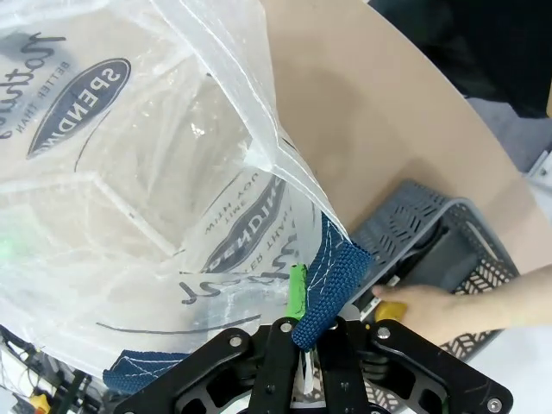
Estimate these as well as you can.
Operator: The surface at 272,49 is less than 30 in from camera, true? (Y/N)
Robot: Y.
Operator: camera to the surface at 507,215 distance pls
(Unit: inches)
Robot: In camera coordinates, the surface at 507,215 has a depth of 14.7 in.
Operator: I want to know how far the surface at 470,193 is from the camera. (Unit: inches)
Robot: The surface at 470,193 sits 14.5 in from the camera.
